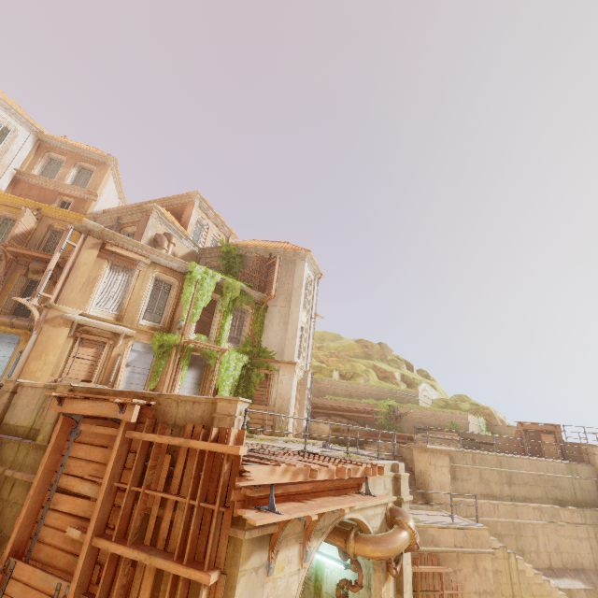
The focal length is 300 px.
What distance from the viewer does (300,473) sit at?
18.8 ft

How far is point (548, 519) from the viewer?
1488 centimetres

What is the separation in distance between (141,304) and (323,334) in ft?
102

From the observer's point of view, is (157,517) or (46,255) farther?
(46,255)

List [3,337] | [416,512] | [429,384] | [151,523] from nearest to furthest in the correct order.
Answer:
1. [151,523]
2. [416,512]
3. [3,337]
4. [429,384]

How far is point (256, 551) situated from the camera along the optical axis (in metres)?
5.34

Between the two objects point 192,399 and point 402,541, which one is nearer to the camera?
point 192,399

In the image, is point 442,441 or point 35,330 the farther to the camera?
point 442,441

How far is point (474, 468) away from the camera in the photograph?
1488 cm

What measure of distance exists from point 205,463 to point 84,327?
12424 millimetres

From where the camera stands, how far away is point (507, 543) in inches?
548

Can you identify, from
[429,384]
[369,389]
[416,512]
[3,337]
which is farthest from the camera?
[429,384]

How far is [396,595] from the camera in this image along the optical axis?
898 centimetres

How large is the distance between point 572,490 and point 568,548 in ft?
9.39

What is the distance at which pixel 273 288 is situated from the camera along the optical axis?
20.7 meters

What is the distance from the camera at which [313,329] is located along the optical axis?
23.4 metres

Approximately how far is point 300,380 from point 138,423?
51.0 ft

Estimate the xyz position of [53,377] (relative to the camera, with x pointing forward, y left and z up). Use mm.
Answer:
(13172, 10805, -3437)

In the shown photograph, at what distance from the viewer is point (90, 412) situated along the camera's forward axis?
22.0 feet

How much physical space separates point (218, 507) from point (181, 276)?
15.0 m

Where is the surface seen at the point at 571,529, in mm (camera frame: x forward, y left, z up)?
(15023, -13685, -11573)

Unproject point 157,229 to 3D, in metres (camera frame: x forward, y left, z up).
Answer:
(20.27, 9.59, 4.72)

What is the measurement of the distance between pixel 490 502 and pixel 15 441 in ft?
61.8
